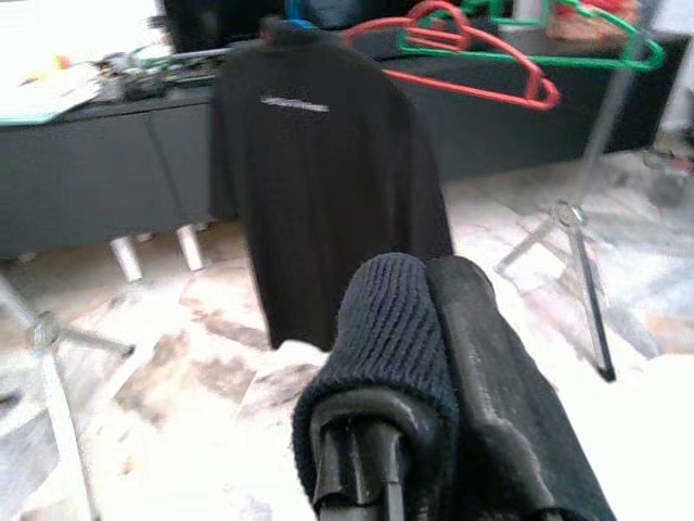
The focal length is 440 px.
Operator: Of the two, point x=399, y=188 and point x=144, y=94, which is closest to the camera?
Robot: point x=399, y=188
Operator: Order point x=251, y=389 and point x=457, y=263 by distance to the camera: which is closest?
Robot: point x=457, y=263
Operator: Camera-to-point x=52, y=337 range? Roughly is fine.
Robot: 31 inches
